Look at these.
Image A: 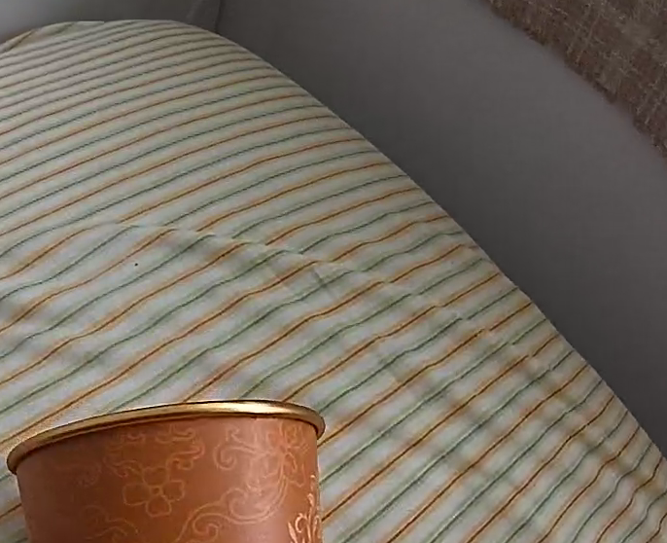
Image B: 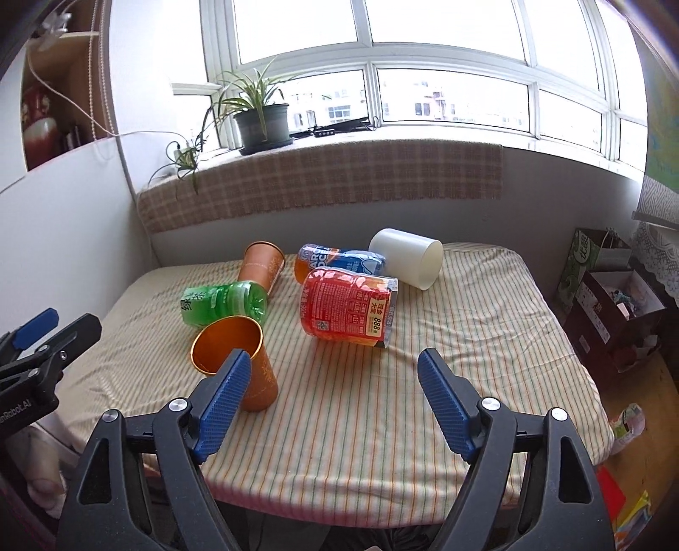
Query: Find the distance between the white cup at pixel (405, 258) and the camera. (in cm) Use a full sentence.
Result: The distance from the camera to the white cup at pixel (405, 258) is 34.0 cm.
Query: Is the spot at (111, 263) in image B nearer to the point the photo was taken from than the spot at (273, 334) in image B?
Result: no
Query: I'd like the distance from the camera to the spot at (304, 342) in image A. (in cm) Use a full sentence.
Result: The scene depth at the spot at (304, 342) in image A is 20.0 cm.
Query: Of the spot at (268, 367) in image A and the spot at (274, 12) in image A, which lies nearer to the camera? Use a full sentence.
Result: Of the spot at (268, 367) in image A and the spot at (274, 12) in image A, the one in front from the camera's view is the spot at (268, 367) in image A.
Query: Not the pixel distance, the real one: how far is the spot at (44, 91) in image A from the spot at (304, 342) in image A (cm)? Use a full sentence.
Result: Measured in 3D, the distance from the spot at (44, 91) in image A to the spot at (304, 342) in image A is 16.7 cm.
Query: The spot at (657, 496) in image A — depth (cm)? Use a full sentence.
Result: Judging by eye, the spot at (657, 496) in image A is 21.7 cm from the camera.
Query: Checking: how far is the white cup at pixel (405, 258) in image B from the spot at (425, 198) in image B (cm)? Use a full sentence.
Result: The white cup at pixel (405, 258) in image B and the spot at (425, 198) in image B are 24.2 cm apart.
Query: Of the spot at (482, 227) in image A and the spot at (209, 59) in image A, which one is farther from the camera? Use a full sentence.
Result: Ranking the spot at (209, 59) in image A and the spot at (482, 227) in image A by depth, the farther comes out as the spot at (482, 227) in image A.
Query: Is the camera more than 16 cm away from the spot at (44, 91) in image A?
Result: yes
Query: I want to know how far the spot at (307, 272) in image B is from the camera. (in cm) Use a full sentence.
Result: Relative to the camera, the spot at (307, 272) in image B sits at a depth of 37.0 cm.
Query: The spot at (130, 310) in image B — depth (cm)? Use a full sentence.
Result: The distance between the lens and the spot at (130, 310) in image B is 42.1 cm.
